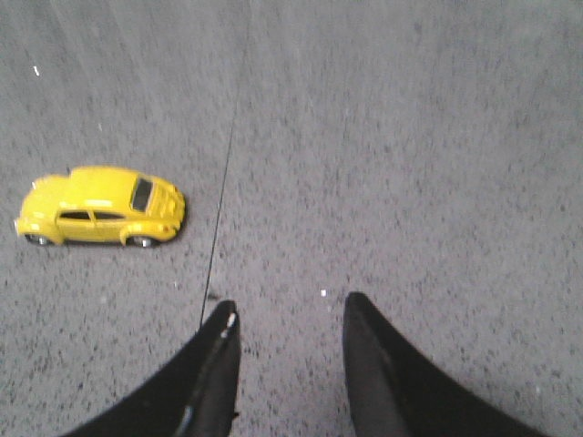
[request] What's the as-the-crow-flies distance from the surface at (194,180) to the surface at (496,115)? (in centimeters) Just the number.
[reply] 24.6
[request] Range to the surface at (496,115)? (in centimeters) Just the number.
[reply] 36.5
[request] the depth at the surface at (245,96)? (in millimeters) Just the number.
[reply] 387
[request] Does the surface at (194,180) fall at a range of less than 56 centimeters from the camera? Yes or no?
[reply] yes
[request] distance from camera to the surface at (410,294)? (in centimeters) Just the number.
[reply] 27.4
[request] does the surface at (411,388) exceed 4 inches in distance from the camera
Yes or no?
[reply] no
